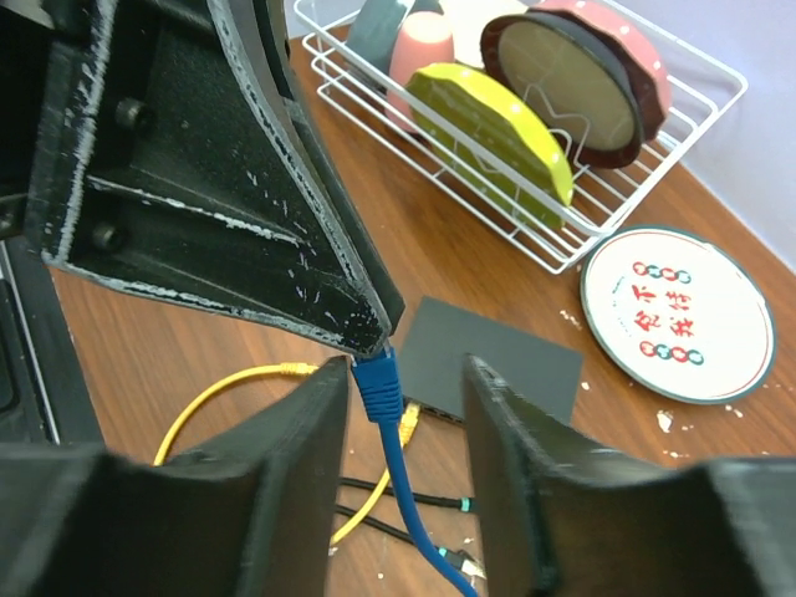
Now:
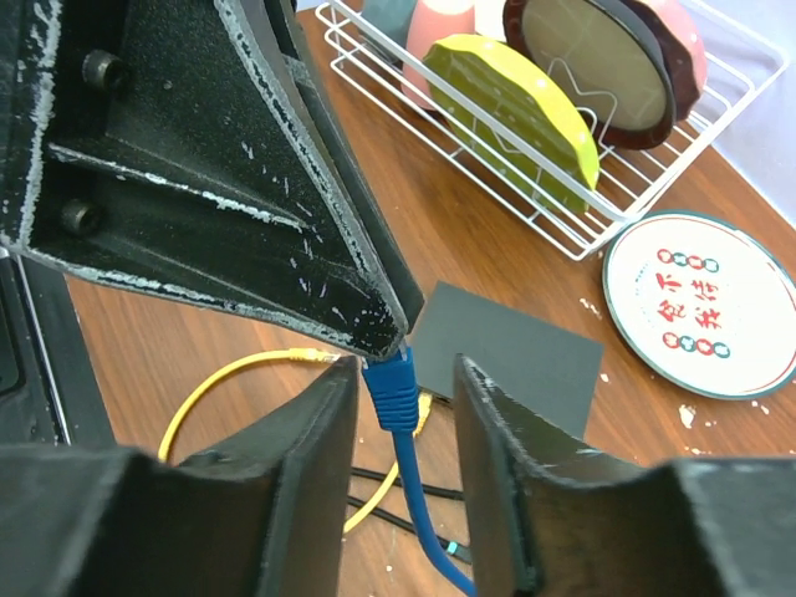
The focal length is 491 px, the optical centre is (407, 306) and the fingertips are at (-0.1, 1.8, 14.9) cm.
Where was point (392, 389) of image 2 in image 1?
[378, 384]
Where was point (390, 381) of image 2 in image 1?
[376, 376]
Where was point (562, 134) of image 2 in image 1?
[537, 155]
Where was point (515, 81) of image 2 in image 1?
[491, 106]
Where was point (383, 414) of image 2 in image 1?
[371, 408]
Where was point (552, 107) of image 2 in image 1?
[527, 130]
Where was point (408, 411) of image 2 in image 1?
[393, 403]
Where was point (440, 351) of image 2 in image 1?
[427, 361]
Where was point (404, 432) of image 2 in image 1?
[391, 423]
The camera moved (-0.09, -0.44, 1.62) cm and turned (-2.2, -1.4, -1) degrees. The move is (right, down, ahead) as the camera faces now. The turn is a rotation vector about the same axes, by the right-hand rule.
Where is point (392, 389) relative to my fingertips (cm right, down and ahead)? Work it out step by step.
Same point in image 1: (378, 384)
Lens distortion: small
With the camera's turn undone = (378, 384) rotated by (2.2, 1.4, 1) degrees = (389, 364)
Parallax in y = 364 - 389 = -25 px
Pixels from centre = 364 - 306 = 58 px
Depth = (focal length · move down - pixels from centre · move ahead) / parallax = (491 · (-0.44) - 58 · 1.62) / (-25) = (-216.04 - 93.96) / (-25) = -310 / (-25) = 12.4 cm
Right of the camera = (x - centre x) · depth / focal length = (392 - 407) · 12.4 / 491 = -0.4 cm
Down from the camera = (y - centre y) · depth / focal length = (389 - 306) · 12.4 / 491 = 2.1 cm
Offset = (right, down, depth) - fingertips = (-0.4, 2.1, 12.4) - (-0.1, 1.8, 14.9) = (-0.3, 0.3, -2.5) cm
Would closing now pinch that exact spot? maybe
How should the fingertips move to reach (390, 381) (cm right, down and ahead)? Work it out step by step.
Same point in image 1: (376, 376)
Lens distortion: small
With the camera's turn undone = (376, 376) rotated by (2.2, 1.4, 1) degrees = (387, 356)
Parallax in y = 356 - 381 = -25 px
Pixels from centre = 356 - 306 = 50 px
Depth = (focal length · move down - pixels from centre · move ahead) / parallax = (491 · (-0.44) - 50 · 1.62) / (-25) = (-216.04 - 81) / (-25) = -297.04 / (-25) = 11.9 cm
Right of the camera = (x - centre x) · depth / focal length = (390 - 407) · 11.9 / 491 = -0.4 cm
Down from the camera = (y - centre y) · depth / focal length = (381 - 306) · 11.9 / 491 = 1.8 cm
Offset = (right, down, depth) - fingertips = (-0.4, 1.8, 11.9) - (-0.1, 1.8, 14.9) = (-0.3, 0.0, -3.0) cm
Would closing now pinch that exact spot? no
